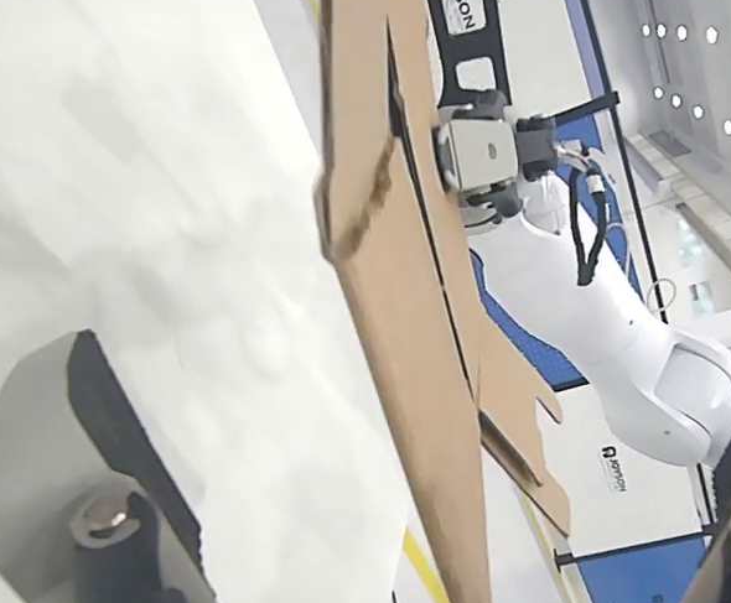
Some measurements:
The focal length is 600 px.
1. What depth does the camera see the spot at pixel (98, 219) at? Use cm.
33.0 centimetres.
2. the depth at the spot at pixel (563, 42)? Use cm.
269.6 centimetres.
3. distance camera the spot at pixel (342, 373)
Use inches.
21.9 inches.
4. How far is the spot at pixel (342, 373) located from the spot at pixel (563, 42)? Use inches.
104.3 inches.
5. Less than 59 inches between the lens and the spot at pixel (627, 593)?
No.
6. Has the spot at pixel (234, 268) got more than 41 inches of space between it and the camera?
No.
